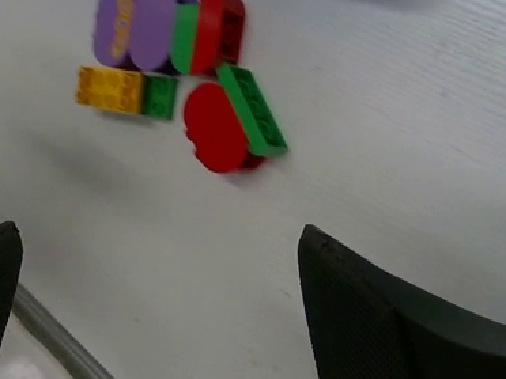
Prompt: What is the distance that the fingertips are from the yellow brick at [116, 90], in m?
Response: approximately 0.274 metres

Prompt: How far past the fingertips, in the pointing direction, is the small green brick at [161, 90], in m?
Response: approximately 0.222 metres

